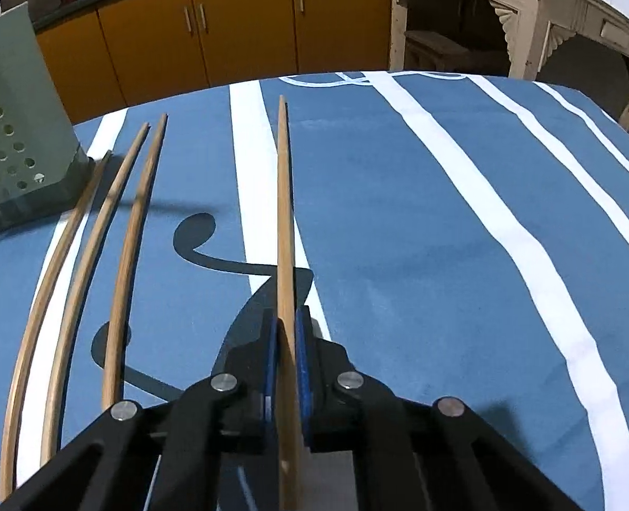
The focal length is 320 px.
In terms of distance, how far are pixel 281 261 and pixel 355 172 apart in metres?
0.079

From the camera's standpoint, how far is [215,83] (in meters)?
1.184

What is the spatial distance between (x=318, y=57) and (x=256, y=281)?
1350 mm

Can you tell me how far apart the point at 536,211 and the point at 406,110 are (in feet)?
0.437

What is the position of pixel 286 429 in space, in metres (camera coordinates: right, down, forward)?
(-0.009, 0.063, 0.105)

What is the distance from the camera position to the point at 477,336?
5.04 inches

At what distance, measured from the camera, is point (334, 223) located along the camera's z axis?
0.168 meters

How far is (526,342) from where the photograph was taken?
12.4 centimetres

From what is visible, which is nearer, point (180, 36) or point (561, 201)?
point (561, 201)

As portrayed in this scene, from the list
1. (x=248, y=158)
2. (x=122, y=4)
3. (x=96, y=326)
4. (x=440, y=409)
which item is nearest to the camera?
(x=440, y=409)

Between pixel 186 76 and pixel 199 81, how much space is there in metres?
0.062

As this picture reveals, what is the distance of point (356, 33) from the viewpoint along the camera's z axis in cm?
112.9

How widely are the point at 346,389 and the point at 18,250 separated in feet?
0.758

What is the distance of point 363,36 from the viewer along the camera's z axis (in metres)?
1.139

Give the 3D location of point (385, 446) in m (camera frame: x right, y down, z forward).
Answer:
(0.015, 0.039, 0.056)

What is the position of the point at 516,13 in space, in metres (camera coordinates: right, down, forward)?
(0.473, -0.525, 0.468)

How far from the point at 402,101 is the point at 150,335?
0.258 metres

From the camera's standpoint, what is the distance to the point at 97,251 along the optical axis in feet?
0.512

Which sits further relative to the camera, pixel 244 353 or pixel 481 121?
pixel 481 121

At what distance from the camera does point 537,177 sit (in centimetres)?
19.6

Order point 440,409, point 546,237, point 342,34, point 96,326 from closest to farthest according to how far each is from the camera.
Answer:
point 440,409 < point 96,326 < point 546,237 < point 342,34

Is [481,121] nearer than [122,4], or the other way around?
[481,121]

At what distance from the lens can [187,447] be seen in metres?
0.053
